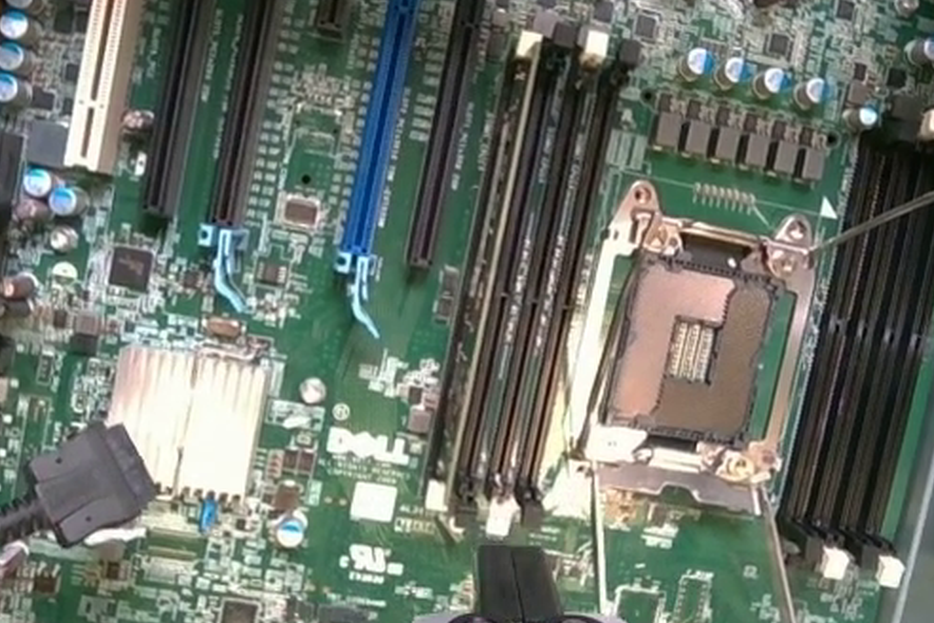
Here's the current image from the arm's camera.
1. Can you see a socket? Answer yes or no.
yes
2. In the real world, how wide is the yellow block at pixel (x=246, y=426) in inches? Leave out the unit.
no yellow block visible
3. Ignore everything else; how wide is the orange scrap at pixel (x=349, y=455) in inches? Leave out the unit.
no orange scrap visible
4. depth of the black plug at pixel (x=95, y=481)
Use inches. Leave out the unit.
6.8
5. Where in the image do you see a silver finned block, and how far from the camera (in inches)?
(x=188, y=416), 8.9 inches
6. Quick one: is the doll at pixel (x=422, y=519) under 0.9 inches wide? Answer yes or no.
not in view
